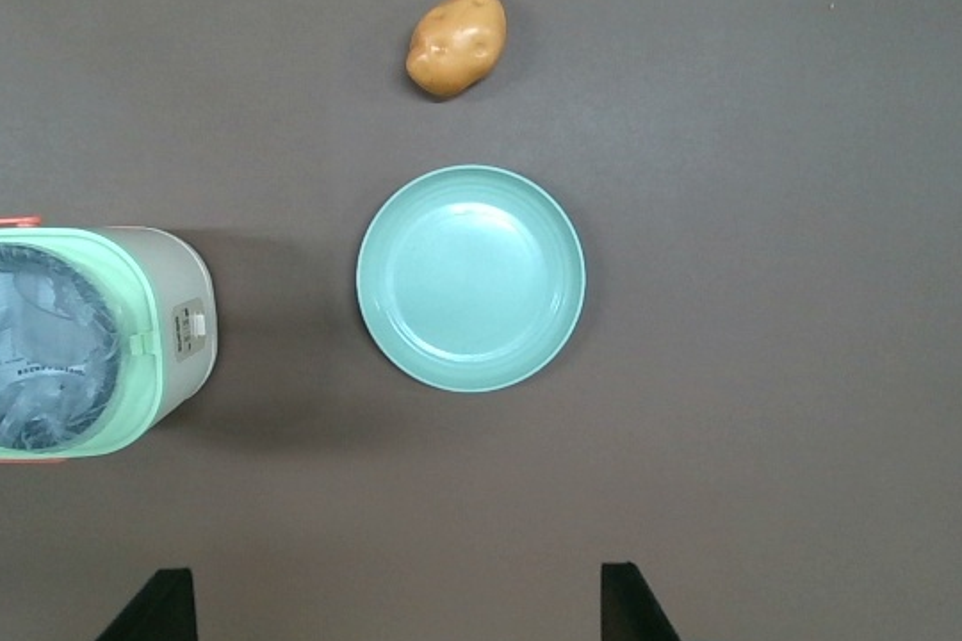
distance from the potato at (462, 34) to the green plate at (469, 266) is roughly 19.1 cm
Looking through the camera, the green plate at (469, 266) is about 61.0 cm away.
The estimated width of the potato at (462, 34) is 8.8 cm.
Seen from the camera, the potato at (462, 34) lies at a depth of 53.4 cm.
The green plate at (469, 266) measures 19.8 cm across.
